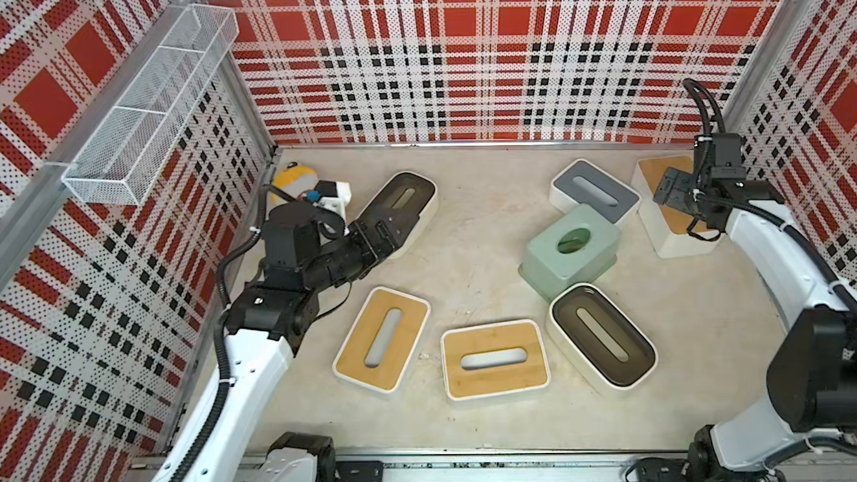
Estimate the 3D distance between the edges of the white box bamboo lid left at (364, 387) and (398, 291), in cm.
17.6
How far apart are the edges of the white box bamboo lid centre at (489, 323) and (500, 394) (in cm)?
12.1
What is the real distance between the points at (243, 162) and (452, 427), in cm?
80.3
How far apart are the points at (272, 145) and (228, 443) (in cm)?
95.6
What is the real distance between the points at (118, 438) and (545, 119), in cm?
107.6
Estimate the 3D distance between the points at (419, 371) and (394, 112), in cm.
64.6
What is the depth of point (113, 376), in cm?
74.1
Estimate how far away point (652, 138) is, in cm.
126.0
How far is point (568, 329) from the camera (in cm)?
85.0
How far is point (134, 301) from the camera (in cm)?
79.2
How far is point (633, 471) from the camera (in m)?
0.751
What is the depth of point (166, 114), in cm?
71.0
